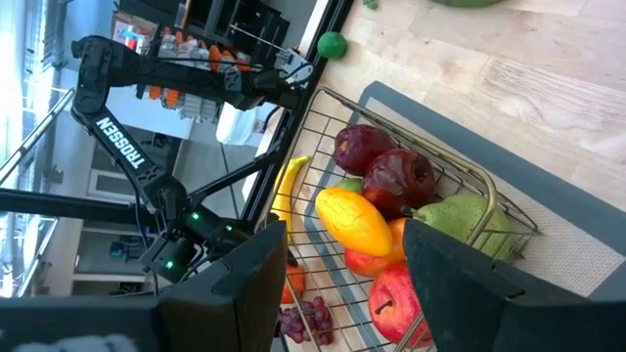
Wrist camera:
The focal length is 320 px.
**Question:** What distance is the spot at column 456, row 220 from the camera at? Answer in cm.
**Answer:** 25.6 cm

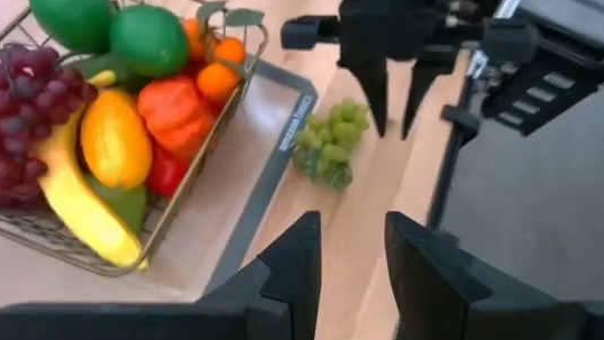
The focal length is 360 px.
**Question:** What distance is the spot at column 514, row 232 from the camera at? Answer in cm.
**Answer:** 138.8 cm

